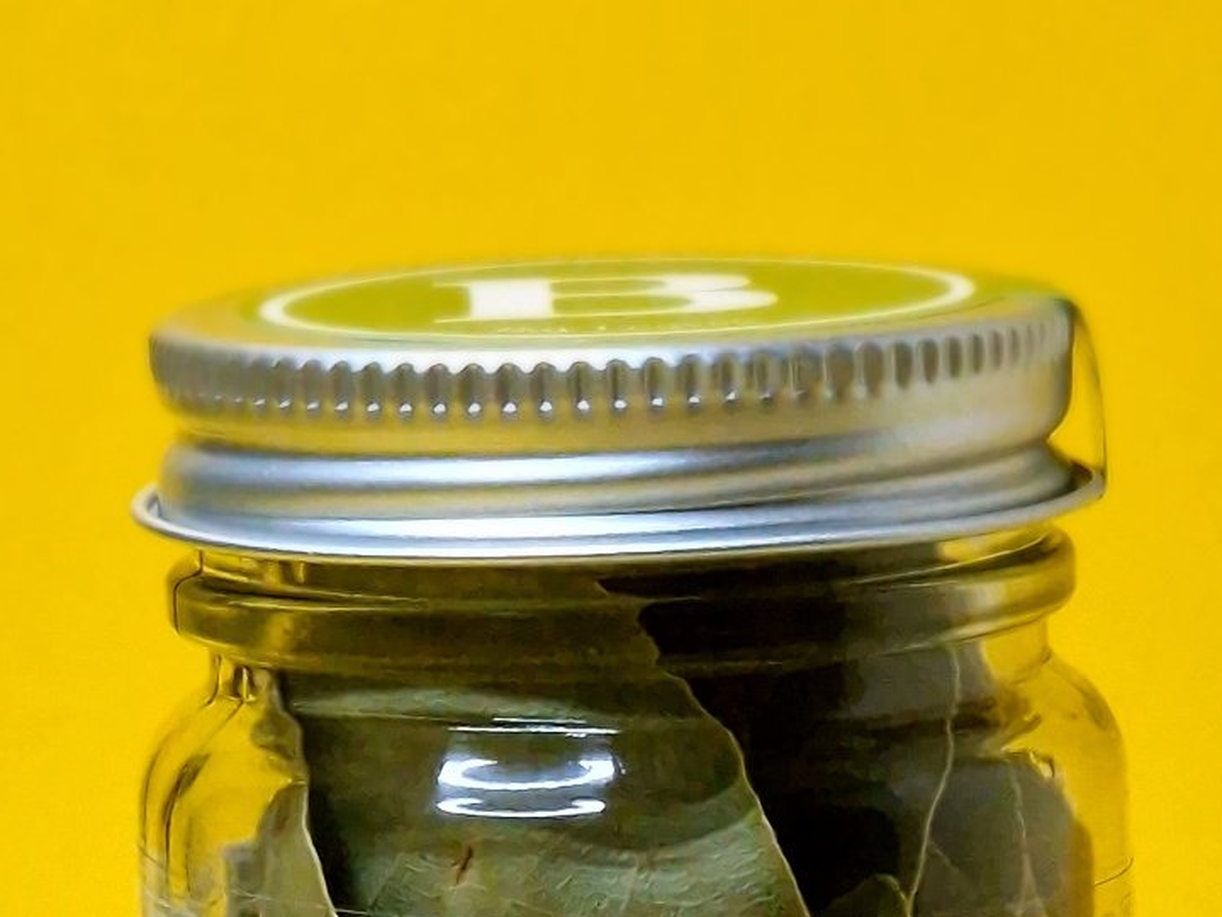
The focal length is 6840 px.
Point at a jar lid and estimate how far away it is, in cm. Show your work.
Pixel: (627, 411)
Edges: (179, 428), (1098, 403)
Apparent size = √((1098 − 179)² + (428 − 403)²) = 919 px
True size ≈ 4.9 cm
Depth = focal length × true size / apparent size = 6840 × 4.9 / 919 = 36.5 cm
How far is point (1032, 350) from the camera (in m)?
0.37
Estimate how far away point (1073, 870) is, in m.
0.38
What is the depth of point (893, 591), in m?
0.37
